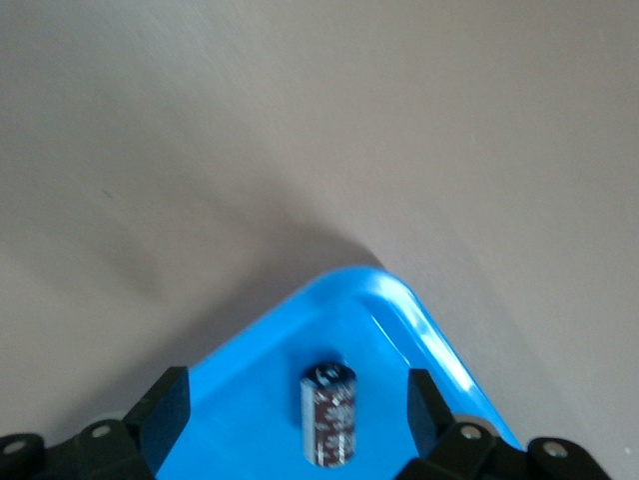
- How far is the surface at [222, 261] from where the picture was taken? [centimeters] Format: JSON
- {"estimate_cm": 20.7}
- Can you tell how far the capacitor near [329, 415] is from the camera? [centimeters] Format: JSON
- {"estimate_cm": 19.3}
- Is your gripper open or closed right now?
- It is open.
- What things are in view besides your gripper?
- A blue tray, a small dark cylinder with a silvery side, and a pale surface.
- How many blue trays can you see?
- There is one blue tray.
